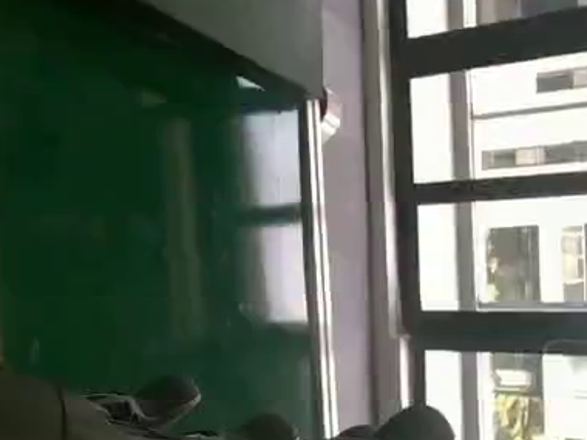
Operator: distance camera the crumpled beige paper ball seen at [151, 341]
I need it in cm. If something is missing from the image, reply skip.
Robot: skip
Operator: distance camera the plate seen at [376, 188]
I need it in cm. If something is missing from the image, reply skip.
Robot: skip
Operator: Let me know the depth of the surface at [471, 365]. I need it in cm.
Robot: 269.3 centimetres
Operator: Point to the conveyor belt. If something is missing from the image, reply skip.
Robot: [87, 190]
Operator: What depth would a depth sensor at the camera report for the surface at [286, 335] (cm)?
Robot: 73.9 centimetres
